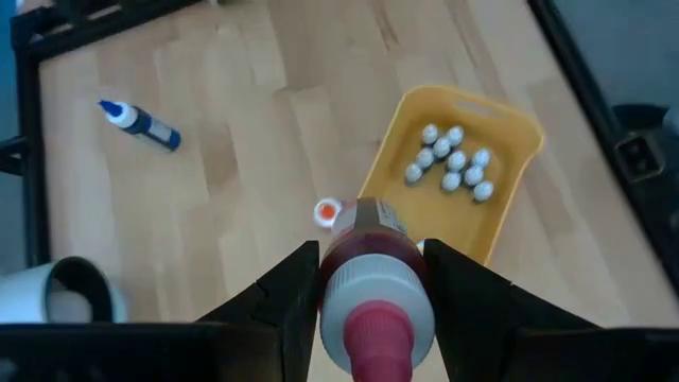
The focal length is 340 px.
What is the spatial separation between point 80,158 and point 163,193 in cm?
15.6

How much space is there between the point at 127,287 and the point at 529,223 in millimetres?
507

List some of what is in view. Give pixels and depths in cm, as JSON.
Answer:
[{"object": "bottle", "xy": [367, 265], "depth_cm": 8.2}]

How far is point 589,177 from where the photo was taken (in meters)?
0.392

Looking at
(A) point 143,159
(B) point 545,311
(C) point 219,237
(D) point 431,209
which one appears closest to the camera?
(B) point 545,311

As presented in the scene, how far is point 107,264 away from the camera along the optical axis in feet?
1.503

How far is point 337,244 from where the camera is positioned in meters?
0.098

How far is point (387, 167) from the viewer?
1.286 ft

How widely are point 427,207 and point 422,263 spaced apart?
1.068ft

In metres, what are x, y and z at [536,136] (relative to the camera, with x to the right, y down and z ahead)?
(0.193, -0.058, 0.339)

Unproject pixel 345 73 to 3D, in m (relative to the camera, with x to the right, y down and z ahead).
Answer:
(0.004, -0.164, 0.465)

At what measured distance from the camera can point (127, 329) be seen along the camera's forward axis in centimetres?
3.4

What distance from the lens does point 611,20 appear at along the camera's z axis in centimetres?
42.6

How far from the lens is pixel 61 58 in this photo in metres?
0.552

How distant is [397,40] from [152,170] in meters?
0.384

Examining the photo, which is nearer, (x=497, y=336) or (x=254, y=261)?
(x=497, y=336)

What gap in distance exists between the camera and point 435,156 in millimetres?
396
